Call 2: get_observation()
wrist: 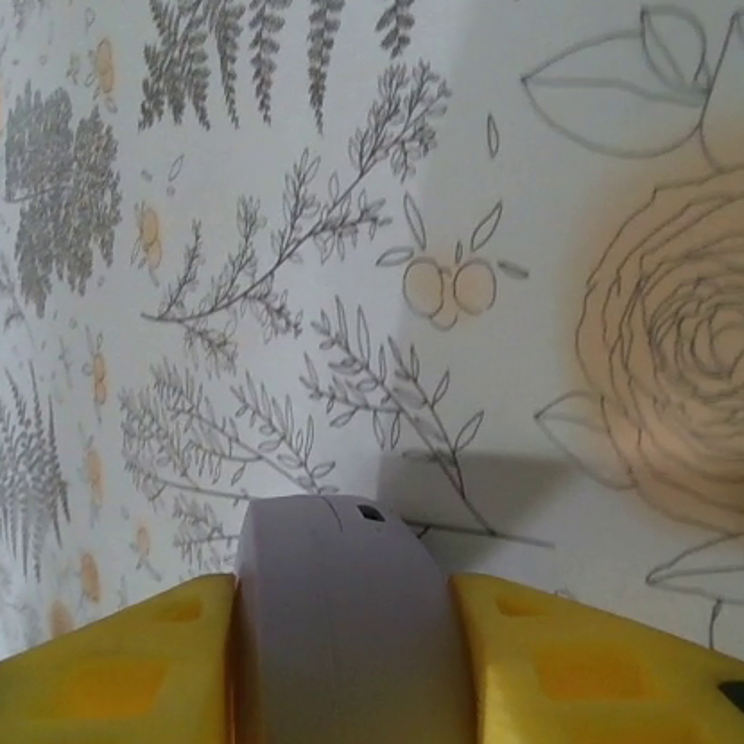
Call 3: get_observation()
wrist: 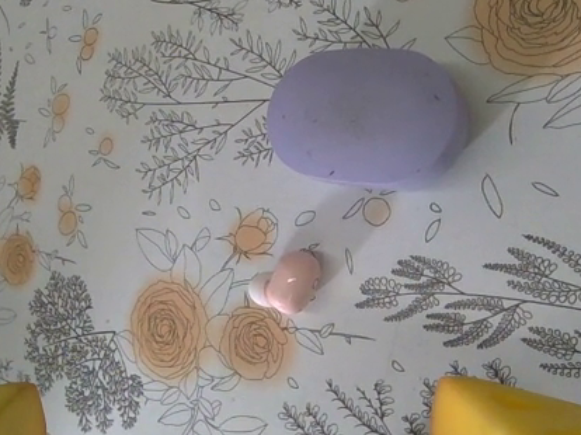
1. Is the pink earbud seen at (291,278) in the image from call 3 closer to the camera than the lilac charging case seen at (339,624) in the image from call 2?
no
